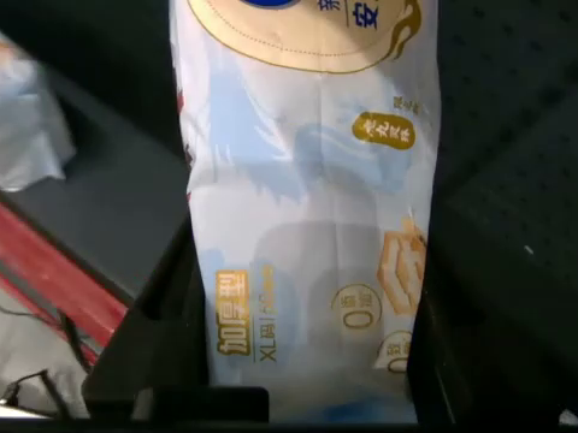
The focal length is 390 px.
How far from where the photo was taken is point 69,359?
1027mm

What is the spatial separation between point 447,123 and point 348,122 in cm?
34.5

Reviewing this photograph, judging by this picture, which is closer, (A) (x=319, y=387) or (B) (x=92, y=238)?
(A) (x=319, y=387)

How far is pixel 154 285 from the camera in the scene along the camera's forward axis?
8.7 centimetres

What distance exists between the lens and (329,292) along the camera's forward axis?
0.270ft

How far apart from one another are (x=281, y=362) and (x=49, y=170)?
33.8 centimetres

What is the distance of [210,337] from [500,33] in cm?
33.9

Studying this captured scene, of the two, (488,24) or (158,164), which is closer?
(488,24)

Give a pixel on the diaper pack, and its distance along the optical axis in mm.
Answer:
[305,241], 82 mm

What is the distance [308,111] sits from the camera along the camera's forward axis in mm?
83

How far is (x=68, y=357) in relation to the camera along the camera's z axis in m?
1.029

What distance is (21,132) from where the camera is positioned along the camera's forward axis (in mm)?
290

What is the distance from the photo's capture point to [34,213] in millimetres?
344

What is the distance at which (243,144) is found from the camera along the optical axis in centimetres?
8.3

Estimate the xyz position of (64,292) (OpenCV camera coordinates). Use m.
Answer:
(-0.190, 0.065, 0.321)

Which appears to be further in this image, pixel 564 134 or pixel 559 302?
pixel 559 302

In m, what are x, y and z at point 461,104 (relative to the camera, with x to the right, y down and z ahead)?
(0.156, -0.103, 0.372)

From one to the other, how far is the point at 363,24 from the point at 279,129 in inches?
1.08
